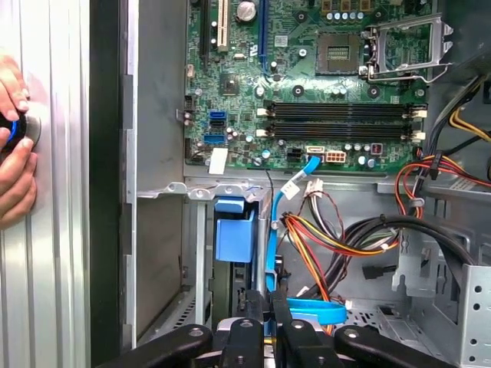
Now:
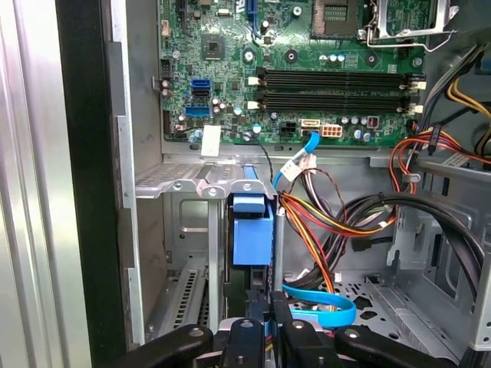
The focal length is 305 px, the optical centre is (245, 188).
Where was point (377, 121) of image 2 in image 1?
[380, 148]
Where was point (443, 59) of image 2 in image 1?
[448, 90]
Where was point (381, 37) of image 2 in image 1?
[381, 71]
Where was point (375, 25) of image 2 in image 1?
[375, 62]
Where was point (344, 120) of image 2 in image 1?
[347, 147]
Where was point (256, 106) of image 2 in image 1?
[264, 133]
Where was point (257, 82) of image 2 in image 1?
[265, 113]
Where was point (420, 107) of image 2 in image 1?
[423, 134]
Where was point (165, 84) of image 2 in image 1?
[187, 116]
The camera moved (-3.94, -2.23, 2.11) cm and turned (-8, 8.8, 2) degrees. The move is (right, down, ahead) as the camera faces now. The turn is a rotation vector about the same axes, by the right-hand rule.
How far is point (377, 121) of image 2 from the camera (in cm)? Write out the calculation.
In image 1: (380, 148)
Lens distortion: small
With the camera's turn undone = (380, 148) rotated by (8, -8.8, -2) degrees = (328, 103)
Parallax in x = 328 - 377 = -49 px
Pixels from centre = 328 - 245 = 83 px
Depth = (focal length * move right - pixels from centre * move ahead) / parallax = (305 * (-3.94) - 83 * 2.11) / (-49) = (-1201.7 - 175.13) / (-49) = -1376.83 / (-49) = 28.1 cm
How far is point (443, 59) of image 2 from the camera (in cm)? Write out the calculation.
In image 1: (448, 90)
Lens distortion: small
With the camera's turn undone = (448, 90) rotated by (8, -8.8, -2) degrees = (391, 45)
Parallax in x = 391 - 443 = -52 px
Pixels from centre = 391 - 245 = 146 px
Depth = (focal length * move right - pixels from centre * move ahead) / parallax = (305 * (-3.94) - 146 * 2.11) / (-52) = (-1201.7 - 308.06) / (-52) = -1509.76 / (-52) = 29.0 cm
